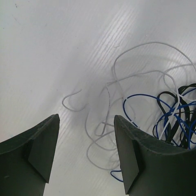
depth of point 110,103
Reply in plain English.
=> The estimated depth of point 110,103 from the camera is 23.4 centimeters.
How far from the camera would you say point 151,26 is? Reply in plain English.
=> Point 151,26 sits 23.0 centimeters from the camera.
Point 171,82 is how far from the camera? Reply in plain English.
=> The distance from the camera to point 171,82 is 23.5 centimeters.
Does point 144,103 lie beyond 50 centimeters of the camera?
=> No.
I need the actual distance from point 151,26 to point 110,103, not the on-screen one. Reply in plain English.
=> The straight-line distance between point 151,26 and point 110,103 is 12.4 centimeters.
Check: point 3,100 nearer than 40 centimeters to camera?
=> Yes.
